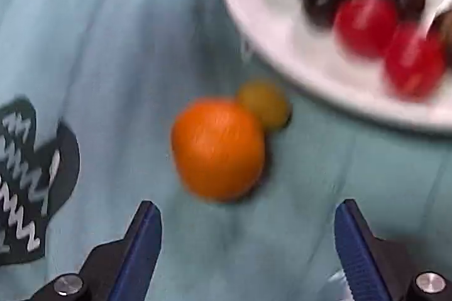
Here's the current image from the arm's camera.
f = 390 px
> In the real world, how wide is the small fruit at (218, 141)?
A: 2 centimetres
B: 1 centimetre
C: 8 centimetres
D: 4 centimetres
D
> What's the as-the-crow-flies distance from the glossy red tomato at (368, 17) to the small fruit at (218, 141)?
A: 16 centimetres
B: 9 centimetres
B
